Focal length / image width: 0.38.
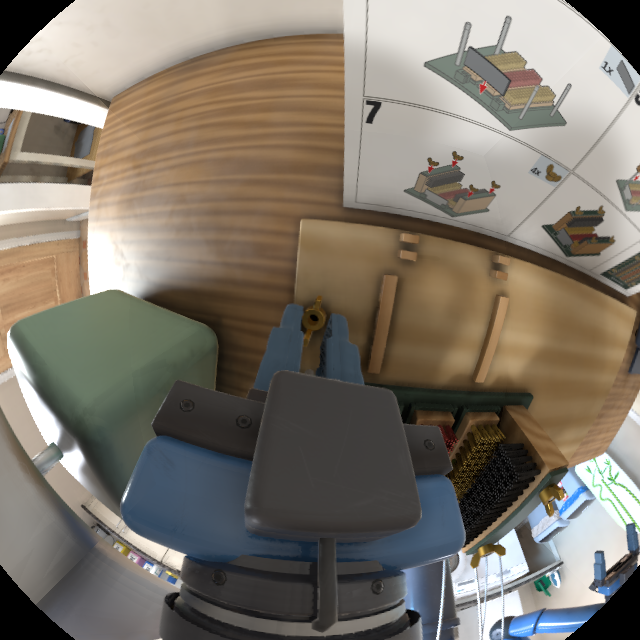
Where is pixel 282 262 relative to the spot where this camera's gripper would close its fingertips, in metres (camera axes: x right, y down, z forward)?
(-0.026, -0.053, 0.040)

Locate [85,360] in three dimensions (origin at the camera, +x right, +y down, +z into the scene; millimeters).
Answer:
(-146, 25, 100)

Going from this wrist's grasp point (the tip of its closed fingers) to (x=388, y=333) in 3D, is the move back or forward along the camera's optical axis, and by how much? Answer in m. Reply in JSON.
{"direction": "forward", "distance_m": 0.027}

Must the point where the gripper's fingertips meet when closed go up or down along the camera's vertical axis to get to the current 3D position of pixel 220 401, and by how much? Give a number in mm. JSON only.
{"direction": "down", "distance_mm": 20}

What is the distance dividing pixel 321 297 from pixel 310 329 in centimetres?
2.7

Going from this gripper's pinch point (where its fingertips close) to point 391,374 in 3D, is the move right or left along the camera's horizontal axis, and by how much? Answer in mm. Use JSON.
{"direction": "right", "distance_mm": 65}

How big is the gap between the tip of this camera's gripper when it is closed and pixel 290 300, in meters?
0.057

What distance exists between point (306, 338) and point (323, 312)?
0.94 inches

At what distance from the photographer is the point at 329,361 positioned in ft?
0.369

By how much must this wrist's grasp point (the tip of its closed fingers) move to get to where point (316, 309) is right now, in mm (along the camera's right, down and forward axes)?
(3, -12, 12)

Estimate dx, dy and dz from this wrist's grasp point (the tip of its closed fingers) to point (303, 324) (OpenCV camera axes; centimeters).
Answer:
(-0.7, -0.1, 2.3)

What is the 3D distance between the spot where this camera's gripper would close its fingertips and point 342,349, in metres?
0.042

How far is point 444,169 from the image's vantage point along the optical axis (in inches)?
4.51

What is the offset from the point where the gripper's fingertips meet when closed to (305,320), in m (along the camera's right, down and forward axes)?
(-0.006, -0.004, 0.021)

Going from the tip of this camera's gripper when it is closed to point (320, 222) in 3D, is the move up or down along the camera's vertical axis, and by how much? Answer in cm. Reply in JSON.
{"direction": "up", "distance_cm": 7.6}

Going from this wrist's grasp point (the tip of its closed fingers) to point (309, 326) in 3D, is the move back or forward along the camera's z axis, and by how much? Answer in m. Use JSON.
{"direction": "forward", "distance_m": 0.022}

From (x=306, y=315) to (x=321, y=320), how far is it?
0.038 feet

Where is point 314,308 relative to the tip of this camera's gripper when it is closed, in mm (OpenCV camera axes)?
(1, -13, 11)

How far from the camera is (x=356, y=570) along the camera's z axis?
3.1 centimetres

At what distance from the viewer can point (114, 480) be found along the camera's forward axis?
0.085m
